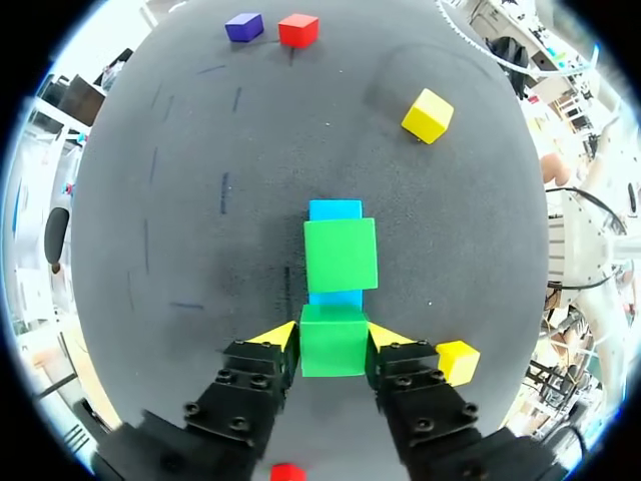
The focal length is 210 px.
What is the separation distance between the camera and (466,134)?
15.8cm

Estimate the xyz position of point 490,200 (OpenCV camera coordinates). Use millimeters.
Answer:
(156, -43, 159)

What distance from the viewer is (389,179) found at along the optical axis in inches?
5.90

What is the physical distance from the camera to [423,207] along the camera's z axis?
0.152m

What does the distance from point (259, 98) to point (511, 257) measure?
28.8 centimetres

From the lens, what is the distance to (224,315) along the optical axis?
0.457 ft

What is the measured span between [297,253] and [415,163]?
0.116 metres

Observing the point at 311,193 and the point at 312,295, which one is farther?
the point at 311,193

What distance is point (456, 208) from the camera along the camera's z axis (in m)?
0.155

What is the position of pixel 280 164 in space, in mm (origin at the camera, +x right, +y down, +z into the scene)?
(-36, -58, 144)

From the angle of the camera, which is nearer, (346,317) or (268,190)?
(346,317)

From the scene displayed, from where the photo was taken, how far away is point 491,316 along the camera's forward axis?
159mm

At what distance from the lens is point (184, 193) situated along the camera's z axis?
5.39 inches

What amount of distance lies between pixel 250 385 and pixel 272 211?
0.112 m

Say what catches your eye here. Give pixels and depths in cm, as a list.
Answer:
- held green cube (333, 351): 8.6 cm

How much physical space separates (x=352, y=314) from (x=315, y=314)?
1.7 centimetres

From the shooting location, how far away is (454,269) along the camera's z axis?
0.154 metres
